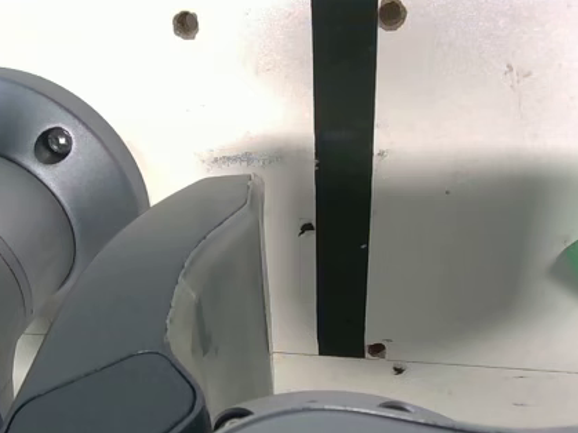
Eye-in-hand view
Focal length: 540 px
- farther object (point x=304, y=261 | point x=11, y=104): Point x=304, y=261.
- viewer distance to point x=327, y=37: 17 cm.
- how much farther point x=527, y=290 is than point x=420, y=90: 3 cm.
- farther object (point x=163, y=414 | point x=149, y=105): Point x=149, y=105.
